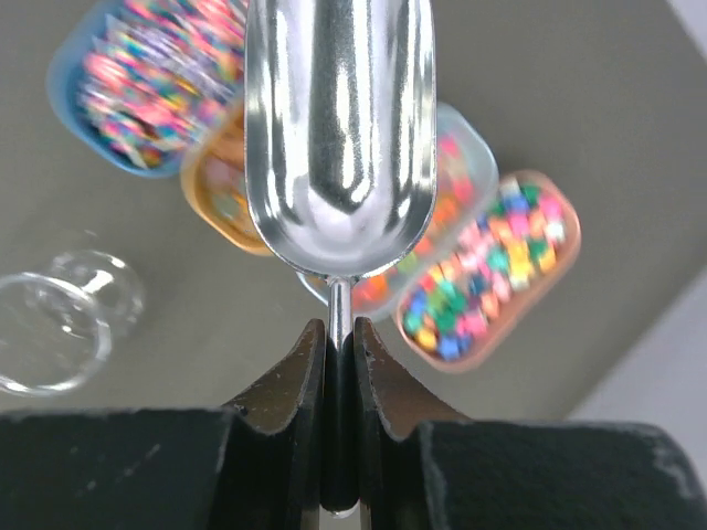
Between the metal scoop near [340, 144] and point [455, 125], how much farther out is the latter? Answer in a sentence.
The distance from the camera to point [455, 125] minus the distance to the metal scoop near [340, 144] comes out to 0.232 m.
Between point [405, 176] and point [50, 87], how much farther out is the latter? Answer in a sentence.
The distance from the camera to point [50, 87] minus the distance to point [405, 176] comes out to 0.202 m.
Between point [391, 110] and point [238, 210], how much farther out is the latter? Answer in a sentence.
The distance from the camera to point [238, 210] minus the distance to point [391, 110] comes out to 0.239 m.
